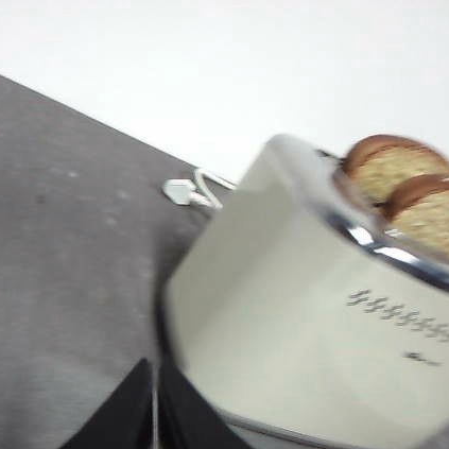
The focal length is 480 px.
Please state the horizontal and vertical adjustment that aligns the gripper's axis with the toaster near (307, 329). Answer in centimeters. Go 9.4 centimeters right and 7.9 centimeters down.
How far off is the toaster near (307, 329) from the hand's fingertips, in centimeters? My estimate: 20.3 centimeters.
